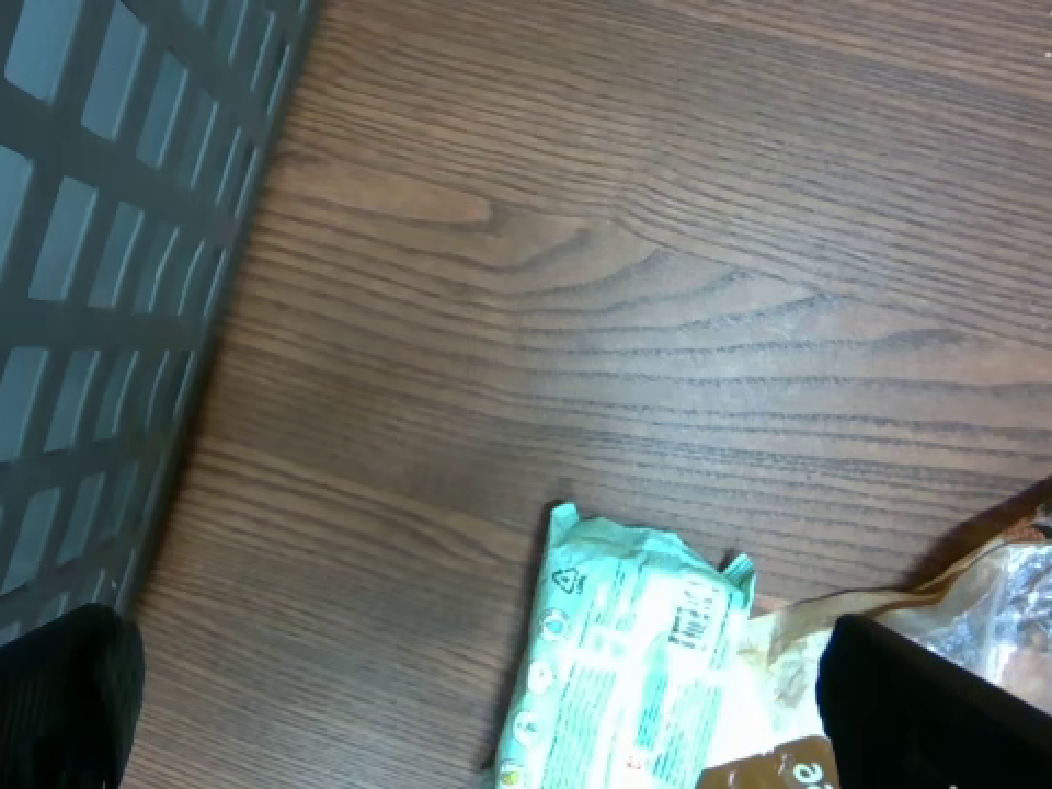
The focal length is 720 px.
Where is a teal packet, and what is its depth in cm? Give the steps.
Pixel: (638, 614)
Edge pixels: (529, 645), (720, 693)
Size in the image = sqrt((720 - 529)^2 + (693 - 645)^2) = 197 px
Actual size ≈ 7.1 cm
Depth = focal length * actual size / size in the image = 720 * 7.1 / 197 = 25.9 cm
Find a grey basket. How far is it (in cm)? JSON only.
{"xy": [20, 143], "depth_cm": 13.0}
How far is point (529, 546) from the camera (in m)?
0.283
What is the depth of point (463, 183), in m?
0.282
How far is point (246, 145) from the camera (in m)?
0.251
